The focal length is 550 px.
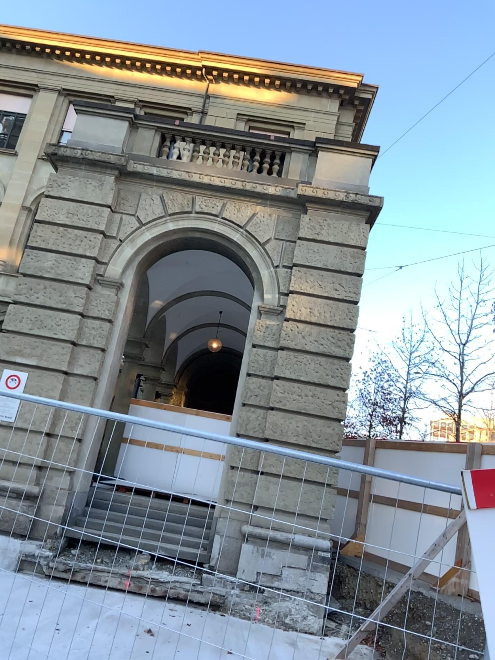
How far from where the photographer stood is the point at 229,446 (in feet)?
8.88

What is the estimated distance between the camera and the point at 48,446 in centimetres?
302

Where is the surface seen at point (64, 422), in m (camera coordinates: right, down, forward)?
(-1.01, 0.55, 3.04)

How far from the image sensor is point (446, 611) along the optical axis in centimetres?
225

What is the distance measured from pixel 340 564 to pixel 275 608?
0.35 m

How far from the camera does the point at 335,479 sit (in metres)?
2.51

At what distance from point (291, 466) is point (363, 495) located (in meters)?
0.35

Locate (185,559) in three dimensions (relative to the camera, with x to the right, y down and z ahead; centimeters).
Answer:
(-29, 113, 262)

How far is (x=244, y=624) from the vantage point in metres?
2.41

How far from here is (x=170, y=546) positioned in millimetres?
2645

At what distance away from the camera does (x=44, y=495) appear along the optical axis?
116 inches

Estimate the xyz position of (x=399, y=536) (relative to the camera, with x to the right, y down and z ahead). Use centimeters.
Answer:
(66, 92, 237)

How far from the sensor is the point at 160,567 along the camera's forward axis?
8.63 feet

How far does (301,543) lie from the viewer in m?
2.48
